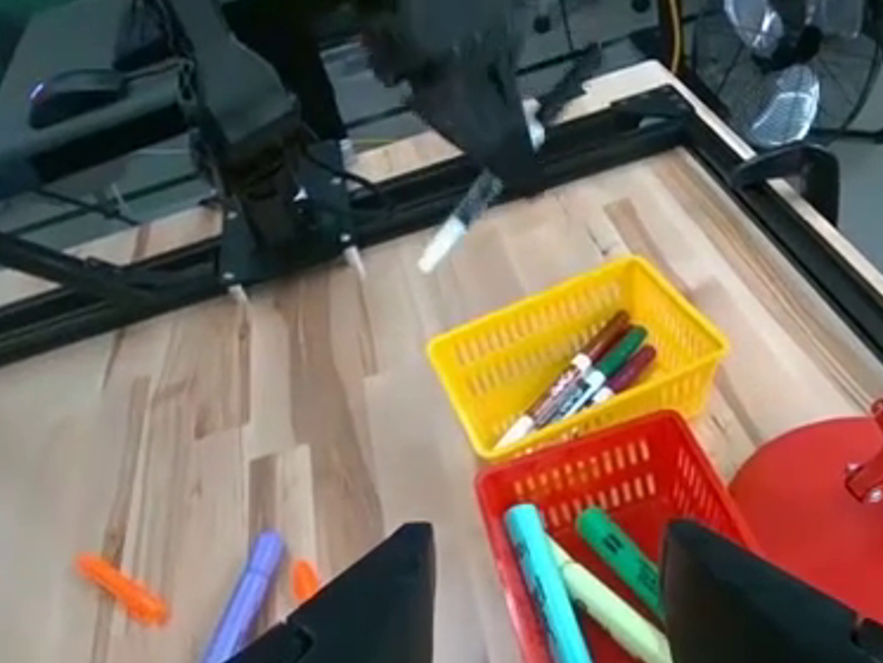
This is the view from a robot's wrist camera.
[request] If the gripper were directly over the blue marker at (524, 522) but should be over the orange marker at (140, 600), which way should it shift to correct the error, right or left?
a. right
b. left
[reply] b. left
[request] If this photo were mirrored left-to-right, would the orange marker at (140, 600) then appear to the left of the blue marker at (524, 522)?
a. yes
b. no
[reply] b. no
